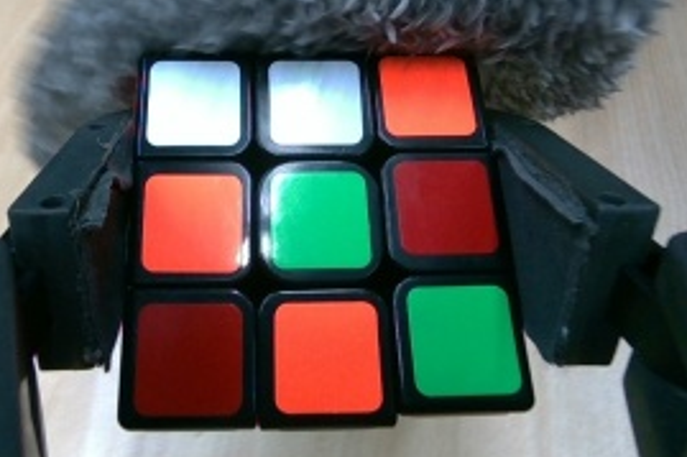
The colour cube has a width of 6 cm.
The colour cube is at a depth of 8 cm.
